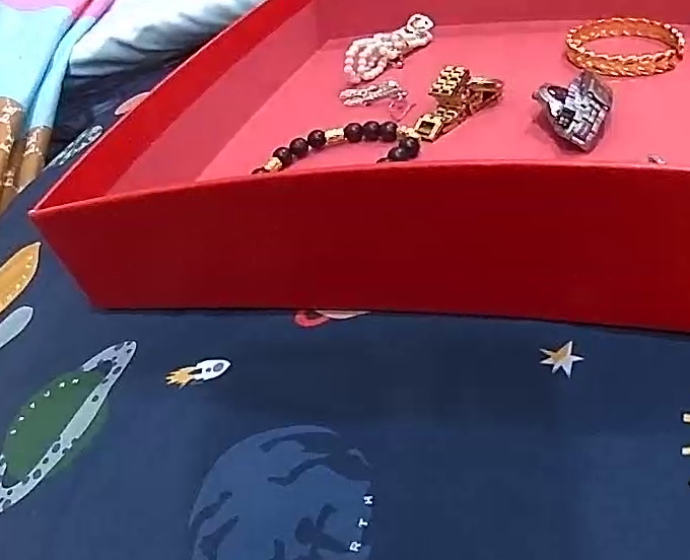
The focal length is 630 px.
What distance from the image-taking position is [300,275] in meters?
0.179

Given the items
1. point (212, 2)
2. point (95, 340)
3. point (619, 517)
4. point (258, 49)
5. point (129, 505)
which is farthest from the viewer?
point (212, 2)

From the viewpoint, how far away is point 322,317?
7.36 inches

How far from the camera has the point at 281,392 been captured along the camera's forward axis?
0.170m

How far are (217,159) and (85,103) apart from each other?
11.84 inches

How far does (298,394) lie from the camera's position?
0.549 feet

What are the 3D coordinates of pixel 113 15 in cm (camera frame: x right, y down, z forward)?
(-21.5, -25.3, 51.8)

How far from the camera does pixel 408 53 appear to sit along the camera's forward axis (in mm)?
326

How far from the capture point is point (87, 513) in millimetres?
162

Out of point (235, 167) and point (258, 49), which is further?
point (258, 49)

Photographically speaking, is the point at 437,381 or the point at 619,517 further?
the point at 437,381

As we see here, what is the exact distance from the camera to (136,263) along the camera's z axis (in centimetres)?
19.9

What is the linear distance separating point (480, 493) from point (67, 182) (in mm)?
177

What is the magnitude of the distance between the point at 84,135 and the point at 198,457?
0.339m

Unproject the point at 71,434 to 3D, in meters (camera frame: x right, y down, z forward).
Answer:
(-0.091, 0.045, 0.188)

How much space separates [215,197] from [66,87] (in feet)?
1.398

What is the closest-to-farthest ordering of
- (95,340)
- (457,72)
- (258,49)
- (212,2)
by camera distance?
1. (95,340)
2. (457,72)
3. (258,49)
4. (212,2)

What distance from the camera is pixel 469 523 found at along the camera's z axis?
0.125 m

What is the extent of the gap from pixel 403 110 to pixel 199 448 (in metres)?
0.176

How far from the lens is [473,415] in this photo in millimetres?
145

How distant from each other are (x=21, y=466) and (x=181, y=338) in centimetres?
7.0

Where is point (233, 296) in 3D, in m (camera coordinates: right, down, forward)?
(-0.035, 0.004, 0.196)
